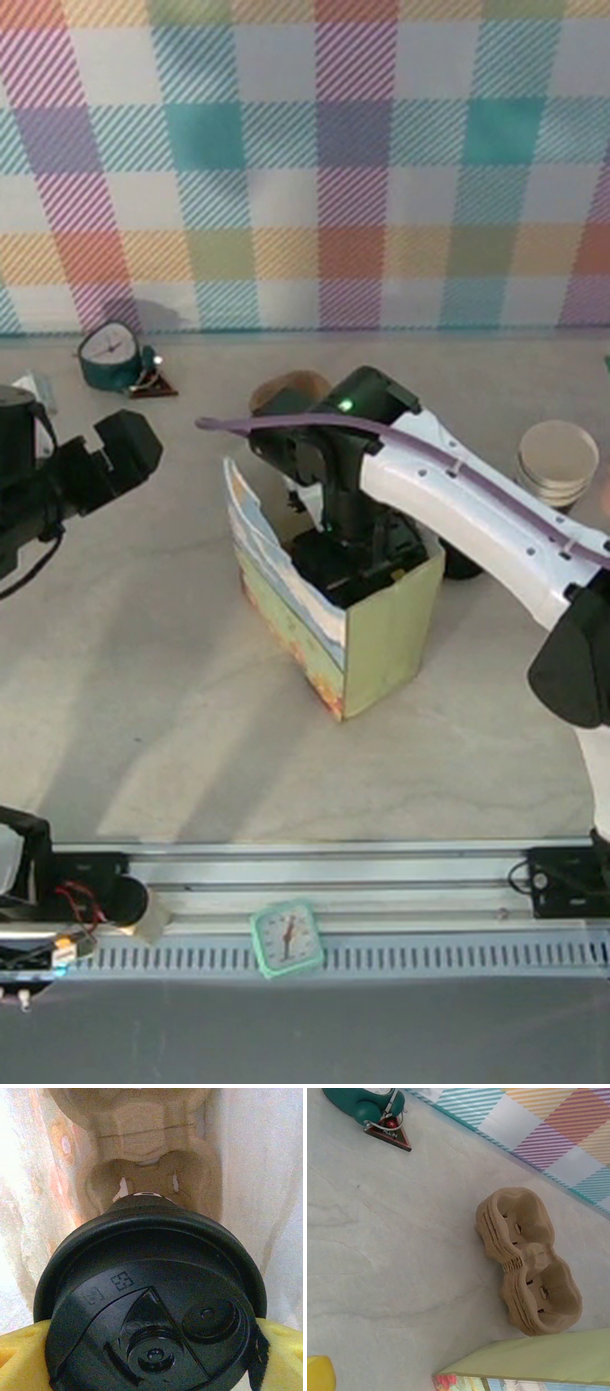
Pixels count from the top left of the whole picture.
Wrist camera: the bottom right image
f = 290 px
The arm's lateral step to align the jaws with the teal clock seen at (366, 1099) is 0.141 m to the left.
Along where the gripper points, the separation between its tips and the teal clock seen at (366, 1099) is 0.357 m.
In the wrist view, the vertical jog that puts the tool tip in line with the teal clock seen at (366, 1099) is 0.103 m up.
